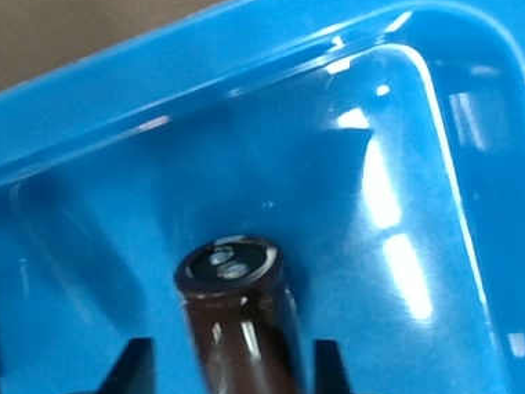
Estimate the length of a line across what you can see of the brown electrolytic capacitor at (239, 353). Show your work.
True span: about 2.7 cm
Opposite edges: (199, 365), (296, 337)
Apparent span = sqrt((296 - 199)^2 + (365 - 337)^2) = 101 px
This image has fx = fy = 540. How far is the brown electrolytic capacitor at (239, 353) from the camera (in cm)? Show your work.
Depth = focal length * true span / apparent span = 540 * 2.7 / 101 = 14.4 cm
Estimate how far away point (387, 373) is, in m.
0.178
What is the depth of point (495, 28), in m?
0.109
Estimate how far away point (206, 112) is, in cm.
14.3
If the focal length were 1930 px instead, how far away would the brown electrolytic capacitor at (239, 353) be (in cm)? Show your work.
Depth = focal length * true span / apparent span = 1930 * 2.7 / 101 = 51.6 cm
